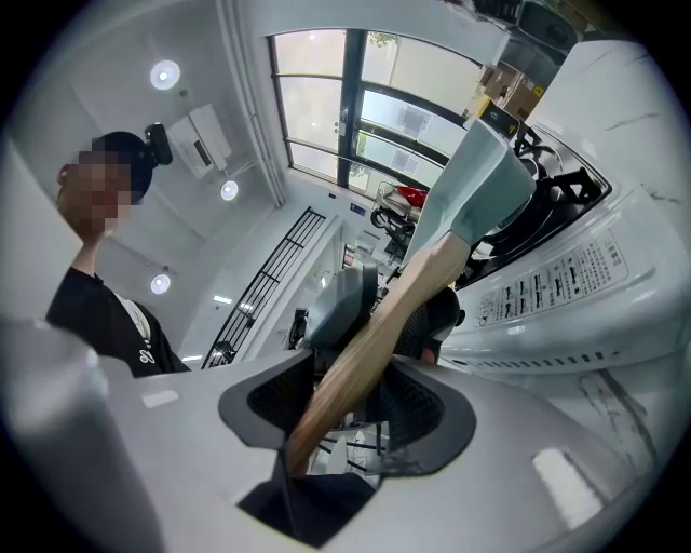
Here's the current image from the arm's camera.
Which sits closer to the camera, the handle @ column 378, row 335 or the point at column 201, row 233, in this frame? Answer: That's the handle @ column 378, row 335.
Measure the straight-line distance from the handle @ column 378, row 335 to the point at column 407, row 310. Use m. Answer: Somewhere around 0.019 meters.
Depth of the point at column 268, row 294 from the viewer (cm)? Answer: Close to 416.6 centimeters.
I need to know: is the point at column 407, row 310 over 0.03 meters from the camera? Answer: yes
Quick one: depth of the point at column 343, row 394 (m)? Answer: That's 0.061 meters.
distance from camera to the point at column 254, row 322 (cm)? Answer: Maybe 394.4 centimeters.
